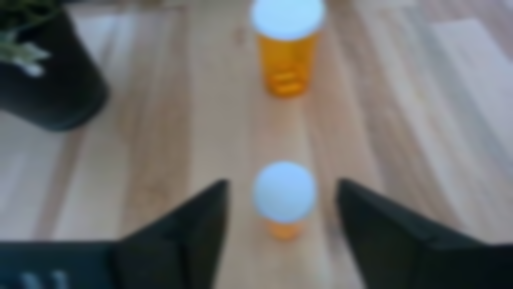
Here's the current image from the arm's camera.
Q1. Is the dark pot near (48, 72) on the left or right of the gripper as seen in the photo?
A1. Left

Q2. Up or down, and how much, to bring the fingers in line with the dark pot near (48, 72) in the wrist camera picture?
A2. 0.042 meters up

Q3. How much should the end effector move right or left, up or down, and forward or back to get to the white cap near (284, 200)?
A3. 0.001 meters left / 0.004 meters down / 0.001 meters back

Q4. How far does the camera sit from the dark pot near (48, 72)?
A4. 0.168 meters

